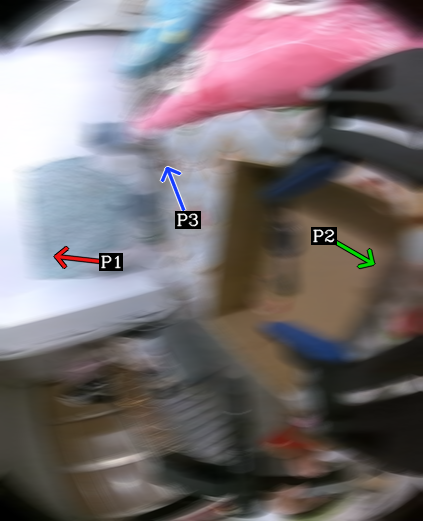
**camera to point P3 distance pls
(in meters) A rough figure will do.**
0.6

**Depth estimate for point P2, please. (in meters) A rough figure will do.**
0.2

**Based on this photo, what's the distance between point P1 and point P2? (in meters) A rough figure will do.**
2.4

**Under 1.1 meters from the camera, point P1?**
no

